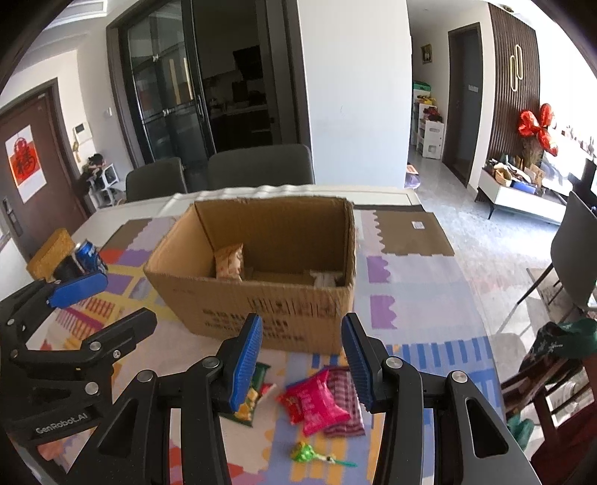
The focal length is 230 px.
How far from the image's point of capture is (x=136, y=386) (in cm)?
5.5

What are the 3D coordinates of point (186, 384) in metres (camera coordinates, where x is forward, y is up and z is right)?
(0.062, -0.043, -0.039)

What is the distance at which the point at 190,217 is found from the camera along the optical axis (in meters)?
0.31

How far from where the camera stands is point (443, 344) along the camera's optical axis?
0.27m

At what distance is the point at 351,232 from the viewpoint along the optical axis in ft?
0.77

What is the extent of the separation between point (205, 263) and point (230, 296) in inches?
6.92

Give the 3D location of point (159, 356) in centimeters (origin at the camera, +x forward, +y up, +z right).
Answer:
(28.7, -15.7, -22.5)

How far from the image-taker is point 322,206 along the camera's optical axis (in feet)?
0.95

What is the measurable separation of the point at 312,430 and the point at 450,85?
3611 millimetres

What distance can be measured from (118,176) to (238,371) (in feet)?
7.93

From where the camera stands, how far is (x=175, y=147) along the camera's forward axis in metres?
1.50

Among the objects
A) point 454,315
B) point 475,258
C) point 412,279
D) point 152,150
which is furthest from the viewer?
point 152,150

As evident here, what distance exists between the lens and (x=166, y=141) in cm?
146.2

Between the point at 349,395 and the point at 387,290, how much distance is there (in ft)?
0.59

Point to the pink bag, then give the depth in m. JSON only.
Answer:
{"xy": [317, 401], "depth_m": 0.211}

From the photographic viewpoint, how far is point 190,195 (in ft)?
2.35

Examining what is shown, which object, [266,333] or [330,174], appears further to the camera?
[330,174]

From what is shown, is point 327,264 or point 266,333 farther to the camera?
point 327,264
